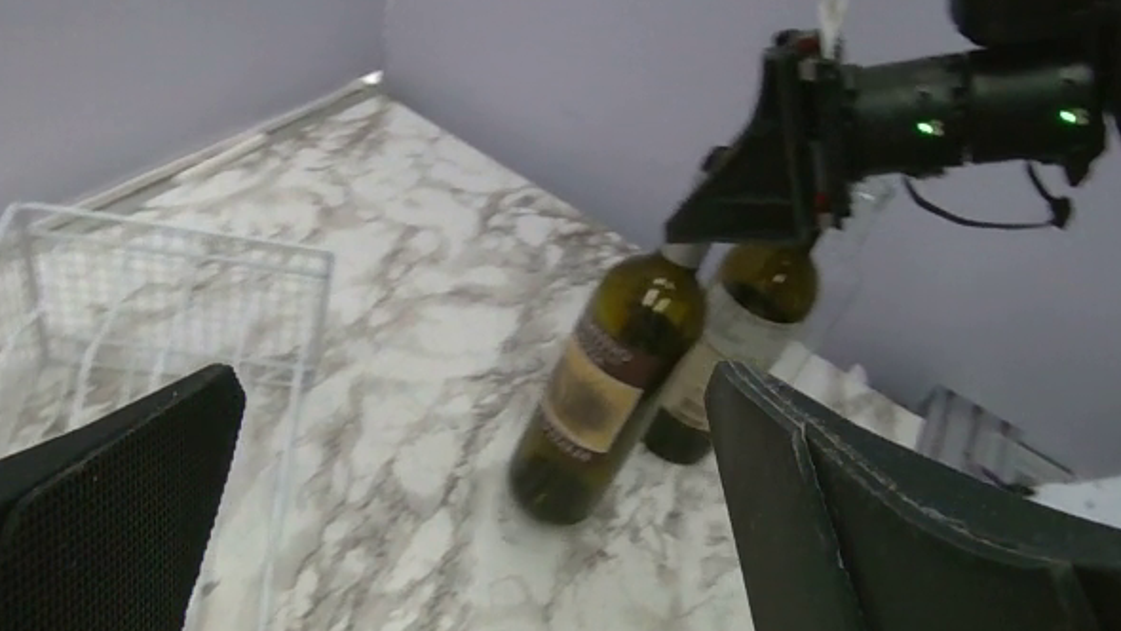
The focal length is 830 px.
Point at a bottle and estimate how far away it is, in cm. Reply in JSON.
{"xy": [637, 333], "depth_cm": 49.3}
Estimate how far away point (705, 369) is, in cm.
62.0
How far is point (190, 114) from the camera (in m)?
0.814
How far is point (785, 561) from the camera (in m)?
0.112
